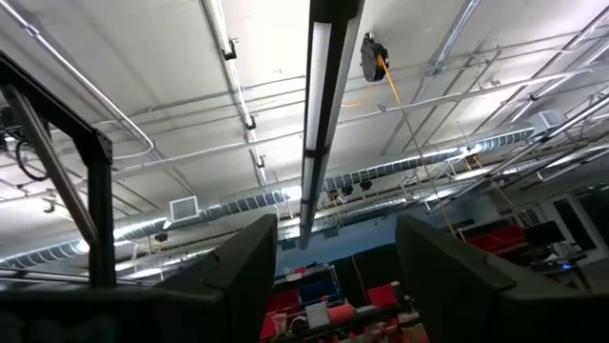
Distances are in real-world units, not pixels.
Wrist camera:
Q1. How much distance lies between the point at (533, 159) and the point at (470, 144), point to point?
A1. 1.72 m.

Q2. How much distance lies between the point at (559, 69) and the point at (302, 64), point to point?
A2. 3.30 m.

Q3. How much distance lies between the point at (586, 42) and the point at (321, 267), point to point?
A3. 4.12 m.

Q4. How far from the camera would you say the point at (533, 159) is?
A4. 5.23 m.

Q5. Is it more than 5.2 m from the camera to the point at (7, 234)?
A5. No.

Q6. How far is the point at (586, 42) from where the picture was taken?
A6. 3.30 m.

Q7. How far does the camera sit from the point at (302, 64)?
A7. 2.53 m.

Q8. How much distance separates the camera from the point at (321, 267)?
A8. 4.47 m.

